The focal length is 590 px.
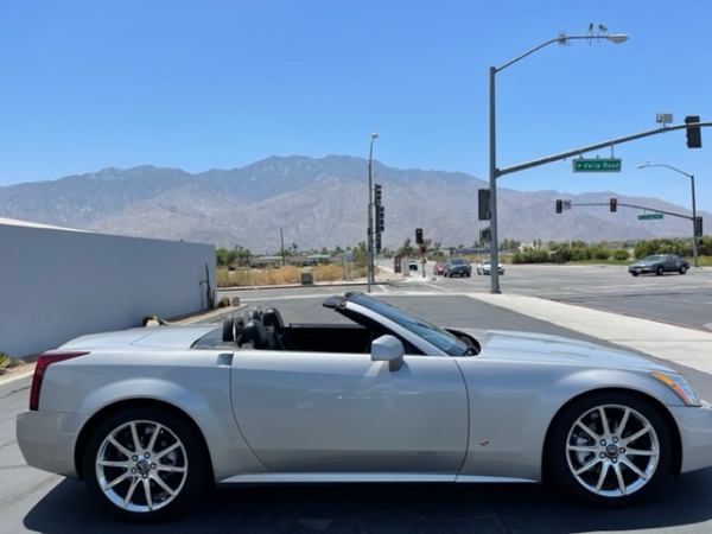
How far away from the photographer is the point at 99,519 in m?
3.79

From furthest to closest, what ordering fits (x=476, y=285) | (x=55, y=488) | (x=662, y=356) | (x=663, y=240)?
(x=663, y=240) > (x=476, y=285) > (x=662, y=356) > (x=55, y=488)

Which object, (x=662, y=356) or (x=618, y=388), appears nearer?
(x=618, y=388)

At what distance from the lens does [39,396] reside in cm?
380

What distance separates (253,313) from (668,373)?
115 inches

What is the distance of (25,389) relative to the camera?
7.97 m

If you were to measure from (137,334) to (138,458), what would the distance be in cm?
110

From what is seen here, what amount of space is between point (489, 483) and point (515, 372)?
720 millimetres

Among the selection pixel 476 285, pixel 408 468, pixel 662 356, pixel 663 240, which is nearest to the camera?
pixel 408 468

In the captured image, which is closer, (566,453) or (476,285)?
(566,453)

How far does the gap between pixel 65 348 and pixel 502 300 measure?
18.1 meters

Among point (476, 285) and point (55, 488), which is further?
point (476, 285)

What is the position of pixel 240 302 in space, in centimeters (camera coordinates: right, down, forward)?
(-509, 154, 2619)

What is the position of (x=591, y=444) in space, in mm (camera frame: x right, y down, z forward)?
(1484, 1118, 3748)

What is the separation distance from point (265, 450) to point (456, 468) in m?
1.18

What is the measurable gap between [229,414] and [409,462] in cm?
115

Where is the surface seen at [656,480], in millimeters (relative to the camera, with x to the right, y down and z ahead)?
(1897, 1343, 3752)

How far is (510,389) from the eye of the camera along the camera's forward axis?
367 centimetres

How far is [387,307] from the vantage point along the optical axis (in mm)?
4500

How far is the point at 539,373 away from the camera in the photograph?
12.2ft

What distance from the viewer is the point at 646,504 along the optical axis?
12.5 ft

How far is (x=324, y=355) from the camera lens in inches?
150

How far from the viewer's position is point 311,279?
42.8m
